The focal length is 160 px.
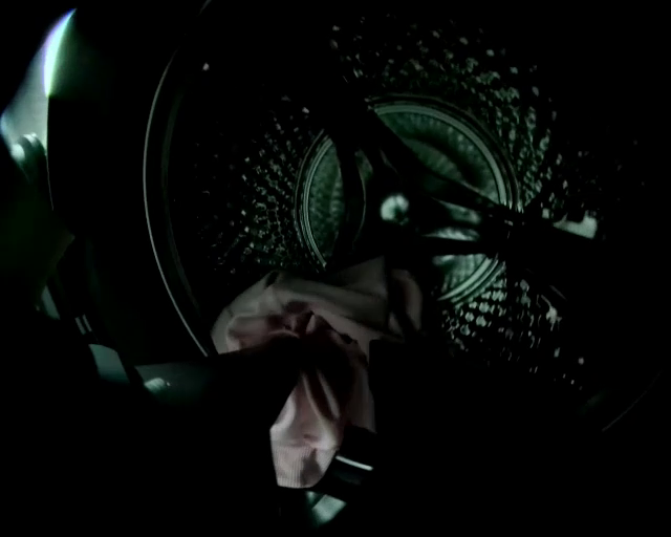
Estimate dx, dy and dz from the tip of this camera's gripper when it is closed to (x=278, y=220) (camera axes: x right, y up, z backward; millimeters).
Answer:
(-133, 160, -264)

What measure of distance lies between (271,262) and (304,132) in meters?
0.315

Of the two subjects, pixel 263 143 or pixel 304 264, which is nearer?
pixel 263 143

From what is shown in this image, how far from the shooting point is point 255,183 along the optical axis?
11.13 inches

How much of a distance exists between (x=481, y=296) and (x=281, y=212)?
0.503m

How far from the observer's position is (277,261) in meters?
0.371

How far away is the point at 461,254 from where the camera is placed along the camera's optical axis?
294 millimetres

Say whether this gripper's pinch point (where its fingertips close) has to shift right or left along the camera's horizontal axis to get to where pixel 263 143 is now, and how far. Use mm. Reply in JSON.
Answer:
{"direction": "left", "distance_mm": 130}

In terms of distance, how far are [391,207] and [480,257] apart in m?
0.235

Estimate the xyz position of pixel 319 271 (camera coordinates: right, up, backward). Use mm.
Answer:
(-47, -20, -471)

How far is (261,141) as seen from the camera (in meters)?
0.239

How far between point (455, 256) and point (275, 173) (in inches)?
17.45

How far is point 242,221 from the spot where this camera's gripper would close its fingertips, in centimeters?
29.1

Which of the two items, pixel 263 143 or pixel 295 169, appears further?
pixel 295 169

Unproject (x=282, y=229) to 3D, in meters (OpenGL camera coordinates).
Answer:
(-0.133, 0.089, -0.385)

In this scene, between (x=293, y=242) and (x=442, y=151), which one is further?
(x=293, y=242)

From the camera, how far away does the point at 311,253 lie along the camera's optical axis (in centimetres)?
46.3

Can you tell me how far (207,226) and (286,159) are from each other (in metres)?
0.225

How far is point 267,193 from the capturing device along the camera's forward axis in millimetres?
323

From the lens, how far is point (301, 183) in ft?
1.300

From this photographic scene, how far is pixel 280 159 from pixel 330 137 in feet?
0.463

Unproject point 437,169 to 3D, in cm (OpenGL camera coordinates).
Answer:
(20.2, 18.7, -25.3)

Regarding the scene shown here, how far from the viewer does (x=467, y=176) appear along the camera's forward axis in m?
0.230

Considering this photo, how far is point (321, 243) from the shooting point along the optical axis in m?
0.453
